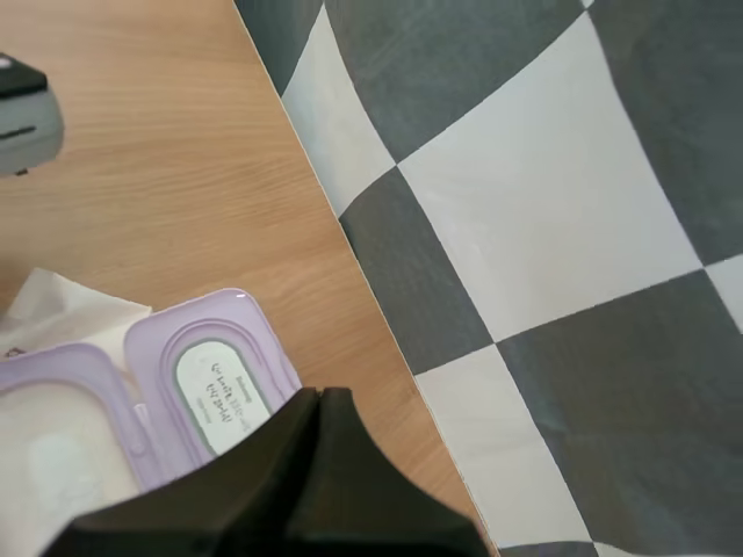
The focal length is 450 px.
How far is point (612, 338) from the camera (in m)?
0.263
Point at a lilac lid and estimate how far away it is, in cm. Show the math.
Location: (213, 370)
Opposite edges: (147, 405), (277, 340)
Span in the image = √((277 − 147)² + (405 − 340)²) = 145 px
Physical span ≈ 6.8 cm
Depth = focal length × physical span ÷ span in the image = 450 × 6.8 ÷ 145 = 21.1 cm
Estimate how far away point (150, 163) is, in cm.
31.9
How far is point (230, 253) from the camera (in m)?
0.328
